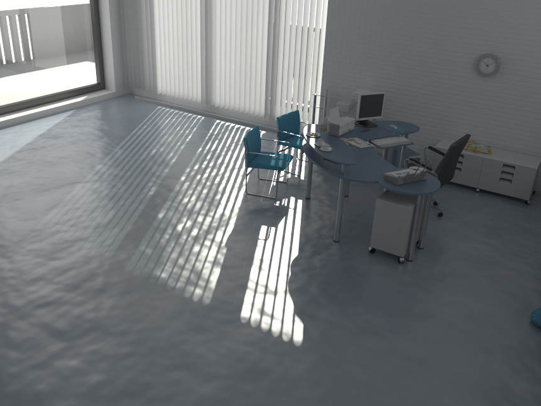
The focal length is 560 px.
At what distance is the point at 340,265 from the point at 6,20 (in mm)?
6641

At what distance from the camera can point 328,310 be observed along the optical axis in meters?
4.76

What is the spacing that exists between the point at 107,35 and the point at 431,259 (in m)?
7.28

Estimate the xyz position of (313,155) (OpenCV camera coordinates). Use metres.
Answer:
(0.45, -0.50, 5.93)

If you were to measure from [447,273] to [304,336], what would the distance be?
68.3 inches

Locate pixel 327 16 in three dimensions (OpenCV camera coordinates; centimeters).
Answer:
(80, -262, 788)

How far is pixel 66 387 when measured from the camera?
3.83 m

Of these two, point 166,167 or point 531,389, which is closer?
point 531,389

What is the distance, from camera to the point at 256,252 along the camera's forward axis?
557cm

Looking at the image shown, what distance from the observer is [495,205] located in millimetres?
6805

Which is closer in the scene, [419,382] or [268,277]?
[419,382]

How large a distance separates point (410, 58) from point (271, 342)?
4.71 metres

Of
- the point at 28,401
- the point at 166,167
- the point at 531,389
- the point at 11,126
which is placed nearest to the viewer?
the point at 28,401

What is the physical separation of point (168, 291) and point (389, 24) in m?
4.76

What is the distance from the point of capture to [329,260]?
550 centimetres

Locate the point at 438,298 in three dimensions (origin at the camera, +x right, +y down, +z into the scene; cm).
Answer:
(149, 85, 498)

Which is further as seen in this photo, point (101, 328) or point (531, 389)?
point (101, 328)

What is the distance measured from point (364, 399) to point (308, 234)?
2.34 meters

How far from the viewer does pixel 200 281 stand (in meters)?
5.07

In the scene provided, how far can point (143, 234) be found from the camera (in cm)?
580

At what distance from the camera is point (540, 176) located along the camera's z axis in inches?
280

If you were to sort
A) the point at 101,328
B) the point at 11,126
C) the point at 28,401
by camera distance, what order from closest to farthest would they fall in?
the point at 28,401
the point at 101,328
the point at 11,126

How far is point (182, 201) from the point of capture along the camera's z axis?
655 cm
